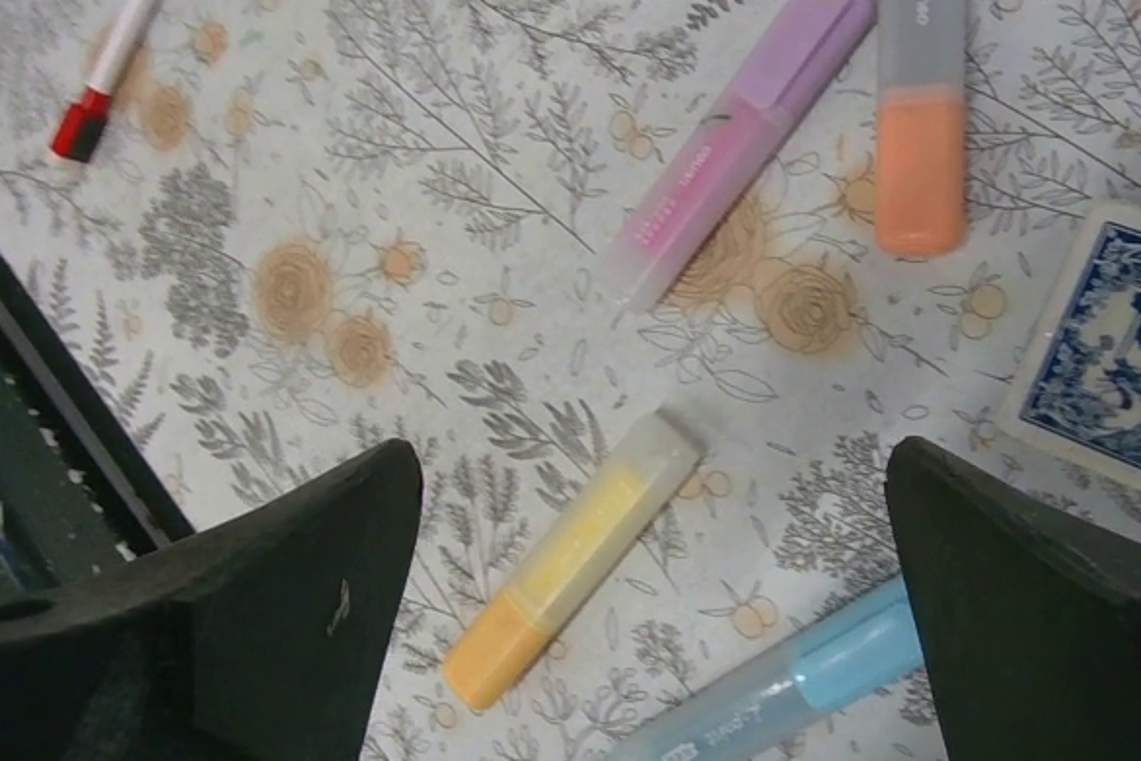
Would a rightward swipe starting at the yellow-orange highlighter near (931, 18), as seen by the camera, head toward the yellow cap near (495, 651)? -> no
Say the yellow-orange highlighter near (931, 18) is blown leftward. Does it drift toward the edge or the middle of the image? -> the middle
